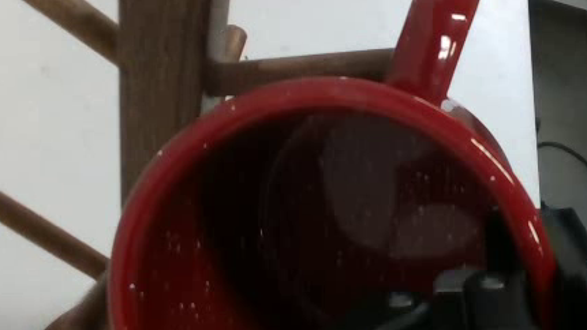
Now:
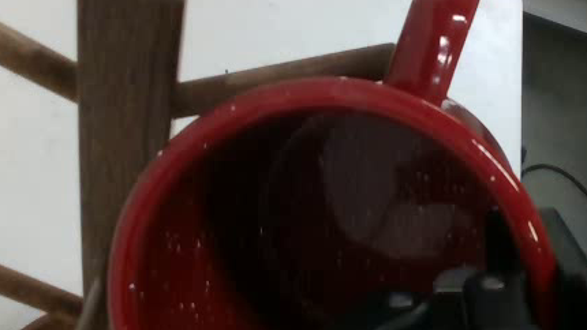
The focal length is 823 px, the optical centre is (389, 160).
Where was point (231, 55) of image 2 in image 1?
[249, 42]
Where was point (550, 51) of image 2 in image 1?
[549, 28]
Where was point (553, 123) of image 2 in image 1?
[554, 100]
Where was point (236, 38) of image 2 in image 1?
[253, 26]
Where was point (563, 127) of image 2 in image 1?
[564, 104]
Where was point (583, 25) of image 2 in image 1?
[580, 1]
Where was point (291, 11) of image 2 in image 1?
out of view
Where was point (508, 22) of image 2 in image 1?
out of view
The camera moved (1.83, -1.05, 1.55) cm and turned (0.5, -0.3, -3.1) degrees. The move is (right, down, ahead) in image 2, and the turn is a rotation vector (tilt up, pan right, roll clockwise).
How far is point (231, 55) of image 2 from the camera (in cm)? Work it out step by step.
In image 1: (249, 42)
Lens distortion: small
With the camera's turn undone = (249, 42) rotated by (-0.5, 0.3, 3.1) degrees = (260, 42)
Shift in x = 260 - 231 = 29 px
Pixels from centre = 260 - 389 = -129 px
Depth = (focal length · move right - pixels from centre · move ahead) / shift = (823 · 1.83 - (-129) · 1.55) / 29 = (1506.09 - (-199.95)) / 29 = 1706.04 / 29 = 58.8 cm
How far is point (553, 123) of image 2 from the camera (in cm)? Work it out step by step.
In image 1: (554, 100)
Lens distortion: small
With the camera's turn undone = (554, 100) rotated by (-0.5, 0.3, 3.1) degrees = (561, 116)
Shift in x = 561 - 553 = 8 px, too small to triangulate
Estimated depth ≈ 140.5 cm
